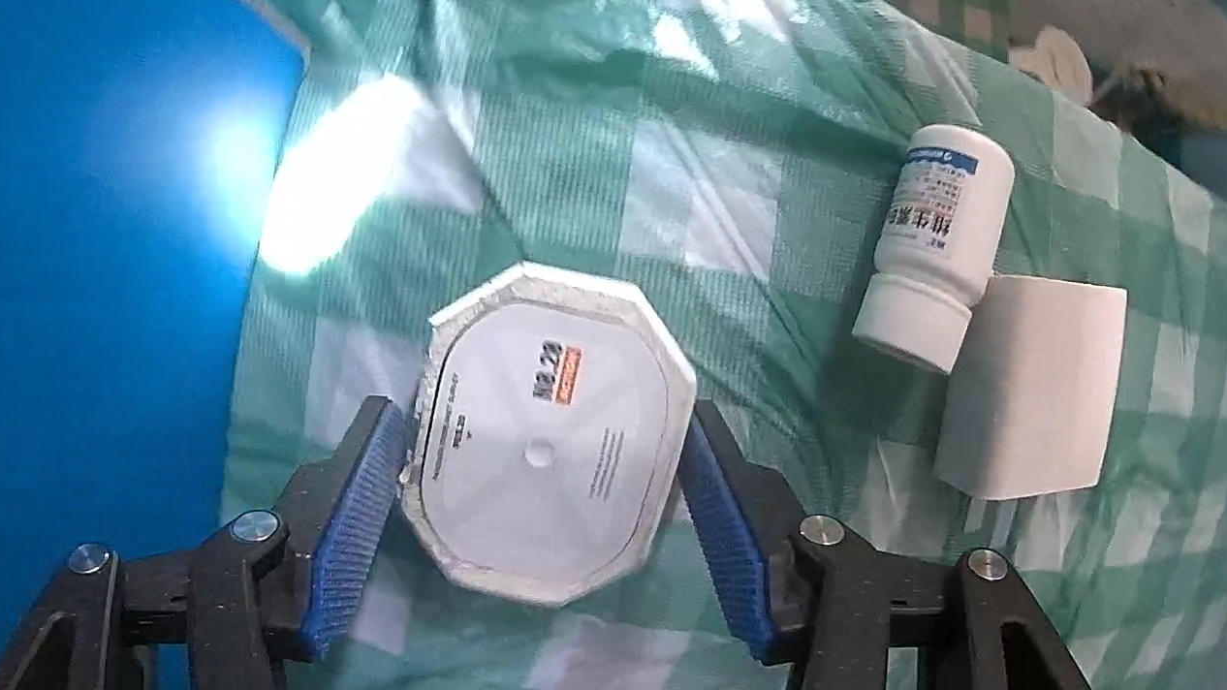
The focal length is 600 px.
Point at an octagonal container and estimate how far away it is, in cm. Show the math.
Location: (555, 441)
Edge pixels: (414, 409), (678, 464)
Span in the image = √((678 − 414)² + (464 − 409)²) = 270 px
Real span ≈ 5.2 cm
Distance = focal length × real span ÷ span in the image = 600 × 5.2 ÷ 270 = 11.6 cm
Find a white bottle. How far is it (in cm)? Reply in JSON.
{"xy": [933, 247], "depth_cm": 10.0}
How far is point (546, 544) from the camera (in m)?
0.107
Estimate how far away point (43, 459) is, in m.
0.066
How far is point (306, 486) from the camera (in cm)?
8.7
